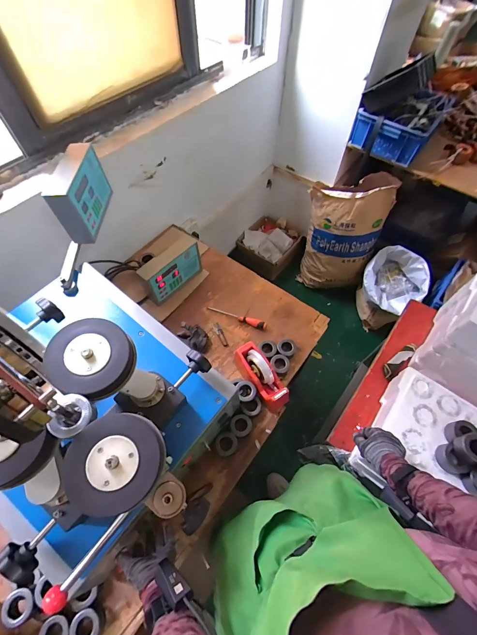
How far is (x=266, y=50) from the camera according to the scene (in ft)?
3.91

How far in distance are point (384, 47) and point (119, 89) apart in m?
1.17

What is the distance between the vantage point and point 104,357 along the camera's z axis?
480mm

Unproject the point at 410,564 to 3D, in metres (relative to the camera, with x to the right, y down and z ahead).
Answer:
(0.149, 0.214, 0.248)

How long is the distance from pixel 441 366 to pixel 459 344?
9.5cm

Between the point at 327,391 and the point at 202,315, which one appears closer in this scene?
the point at 202,315

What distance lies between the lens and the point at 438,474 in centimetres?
64.8

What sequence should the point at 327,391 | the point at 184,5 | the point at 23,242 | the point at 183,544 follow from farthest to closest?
the point at 327,391
the point at 184,5
the point at 23,242
the point at 183,544

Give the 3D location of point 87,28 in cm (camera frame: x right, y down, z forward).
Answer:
(-36.4, -69.6, 69.1)

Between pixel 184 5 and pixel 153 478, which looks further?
pixel 184 5

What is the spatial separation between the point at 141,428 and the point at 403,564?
355mm

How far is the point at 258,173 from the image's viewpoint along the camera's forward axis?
1.70 metres

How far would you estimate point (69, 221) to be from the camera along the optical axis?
703 mm

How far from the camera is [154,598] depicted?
46.4cm

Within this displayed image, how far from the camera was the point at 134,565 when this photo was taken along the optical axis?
51.7cm

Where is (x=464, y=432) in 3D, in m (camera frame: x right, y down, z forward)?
(0.534, 0.271, 0.679)

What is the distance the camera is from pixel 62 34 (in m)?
0.68

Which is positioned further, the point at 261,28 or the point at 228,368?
the point at 261,28

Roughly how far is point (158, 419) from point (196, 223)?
96.6cm

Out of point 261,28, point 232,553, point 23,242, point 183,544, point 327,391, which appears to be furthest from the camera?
point 327,391

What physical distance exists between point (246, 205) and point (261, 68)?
27.60 inches

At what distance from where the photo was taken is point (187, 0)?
34.67 inches

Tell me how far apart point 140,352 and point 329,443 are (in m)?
0.56
